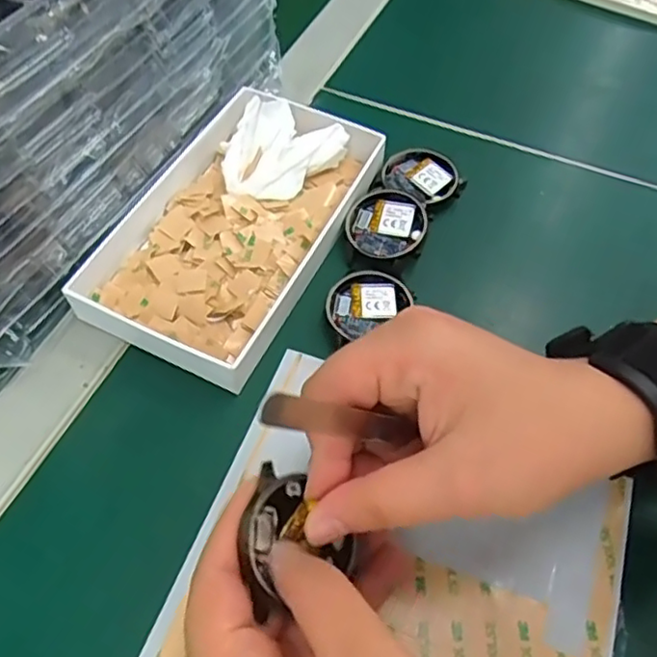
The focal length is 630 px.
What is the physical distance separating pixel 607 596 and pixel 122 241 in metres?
0.29

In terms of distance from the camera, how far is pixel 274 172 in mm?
359

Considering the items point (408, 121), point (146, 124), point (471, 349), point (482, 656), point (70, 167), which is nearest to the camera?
point (471, 349)

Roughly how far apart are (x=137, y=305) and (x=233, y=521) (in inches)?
5.84

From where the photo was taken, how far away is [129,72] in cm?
31.9

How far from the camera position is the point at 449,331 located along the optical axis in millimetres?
209

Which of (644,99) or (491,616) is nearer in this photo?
(491,616)

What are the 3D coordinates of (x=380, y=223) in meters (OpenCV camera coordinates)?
(0.029, -0.059, 0.352)

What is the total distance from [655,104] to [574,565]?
1.040 ft

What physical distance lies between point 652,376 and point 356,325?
0.14 meters

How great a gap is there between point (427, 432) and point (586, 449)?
0.176 ft

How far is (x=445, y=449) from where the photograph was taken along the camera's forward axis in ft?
0.66

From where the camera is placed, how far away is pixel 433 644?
24.8cm

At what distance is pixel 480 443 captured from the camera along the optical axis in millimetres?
197

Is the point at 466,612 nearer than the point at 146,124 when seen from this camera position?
Yes

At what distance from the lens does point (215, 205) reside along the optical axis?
0.36 m

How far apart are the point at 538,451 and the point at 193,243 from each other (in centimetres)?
21.8

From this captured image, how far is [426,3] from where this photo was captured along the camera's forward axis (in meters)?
0.55

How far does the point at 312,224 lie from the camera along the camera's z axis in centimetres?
35.2

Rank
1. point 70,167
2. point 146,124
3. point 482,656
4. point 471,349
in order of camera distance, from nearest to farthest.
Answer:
point 471,349, point 482,656, point 70,167, point 146,124

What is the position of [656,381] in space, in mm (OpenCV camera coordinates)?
(114, 18, 219)

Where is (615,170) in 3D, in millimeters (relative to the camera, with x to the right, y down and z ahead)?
(176, -97, 388)

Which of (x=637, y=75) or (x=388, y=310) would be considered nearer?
(x=388, y=310)
